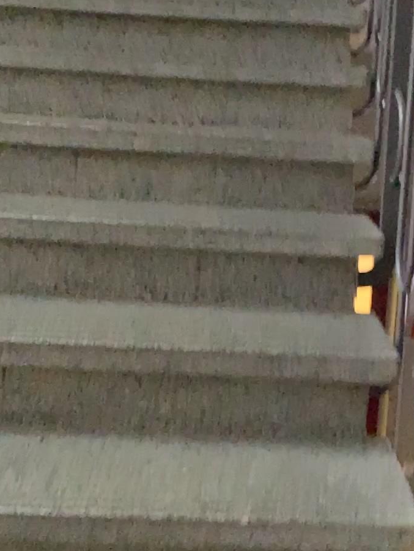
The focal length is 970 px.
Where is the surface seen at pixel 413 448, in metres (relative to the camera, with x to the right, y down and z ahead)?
(0.32, 0.27, 1.52)

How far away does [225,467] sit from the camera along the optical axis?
4.96ft

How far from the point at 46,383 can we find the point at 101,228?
1.18ft

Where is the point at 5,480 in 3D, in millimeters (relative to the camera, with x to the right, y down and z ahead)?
(-294, 299, 1437)

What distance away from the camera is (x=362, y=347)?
5.70 ft

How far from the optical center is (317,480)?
149 cm

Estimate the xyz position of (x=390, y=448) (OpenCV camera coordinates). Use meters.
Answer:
(0.31, 0.29, 1.61)

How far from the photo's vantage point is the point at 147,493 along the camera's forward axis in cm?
143

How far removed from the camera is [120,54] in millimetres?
2551

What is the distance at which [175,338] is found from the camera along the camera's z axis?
173cm

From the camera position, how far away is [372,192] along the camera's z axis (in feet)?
6.12

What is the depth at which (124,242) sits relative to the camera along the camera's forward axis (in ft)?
6.12

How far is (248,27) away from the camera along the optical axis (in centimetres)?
269
